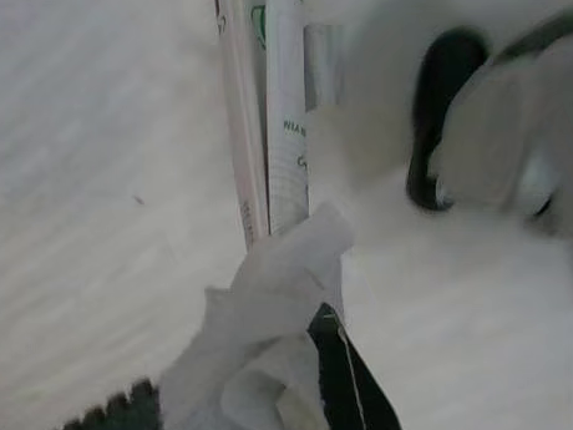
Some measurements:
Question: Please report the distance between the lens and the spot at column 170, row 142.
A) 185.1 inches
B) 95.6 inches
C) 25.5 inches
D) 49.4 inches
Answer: C

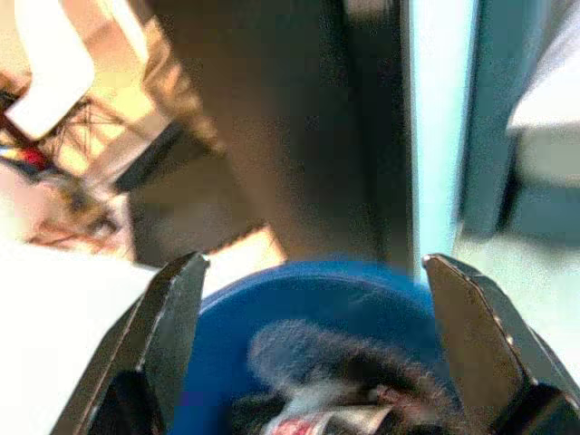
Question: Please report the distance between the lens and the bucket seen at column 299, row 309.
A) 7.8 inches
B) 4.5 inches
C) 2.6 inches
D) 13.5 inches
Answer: D

